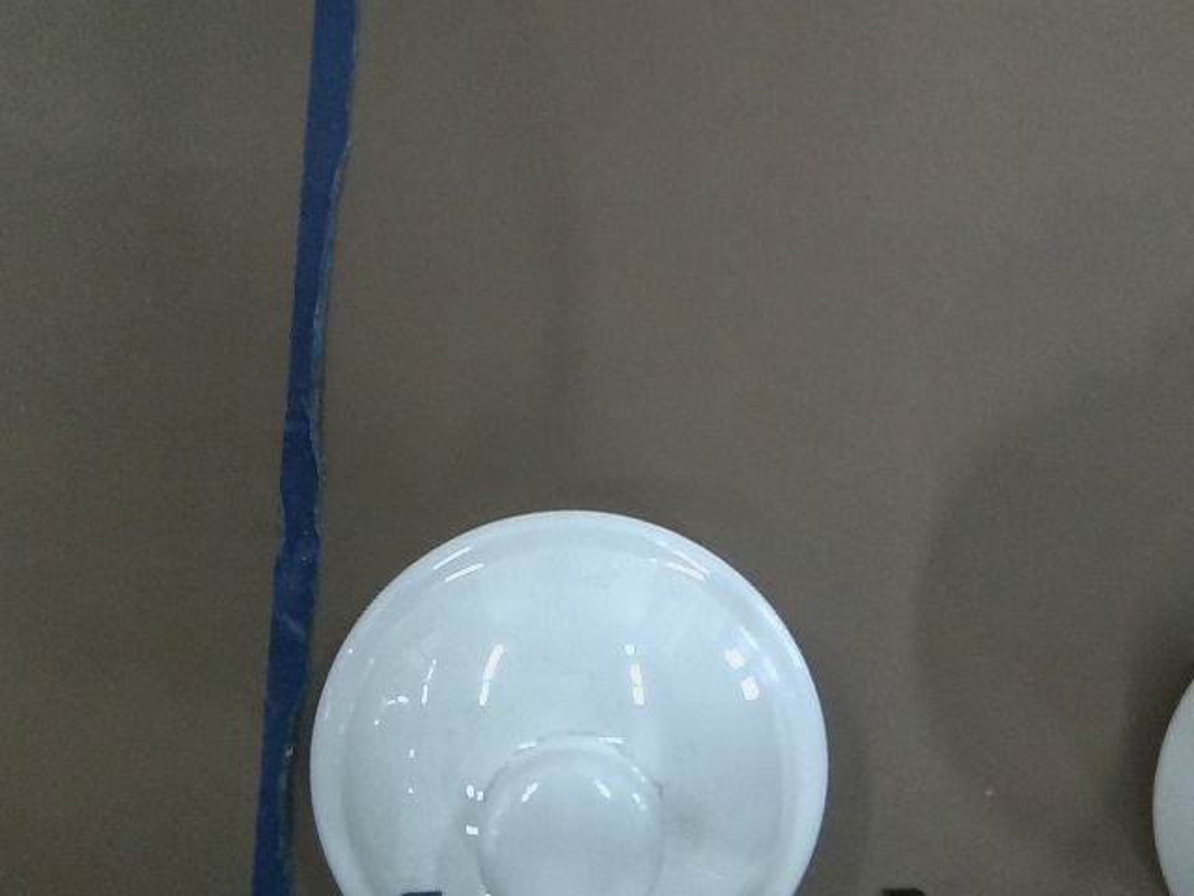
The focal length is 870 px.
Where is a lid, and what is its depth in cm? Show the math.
Pixel: (569, 710)
Edge pixels: (319, 703), (818, 703)
Size in the image = 818 - 319 = 499 px
True size ≈ 10.3 cm
Distance = focal length × true size / size in the image = 870 × 10.3 / 499 = 18.0 cm
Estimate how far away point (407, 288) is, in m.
0.19
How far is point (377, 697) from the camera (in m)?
0.18
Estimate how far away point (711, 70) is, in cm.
19.0
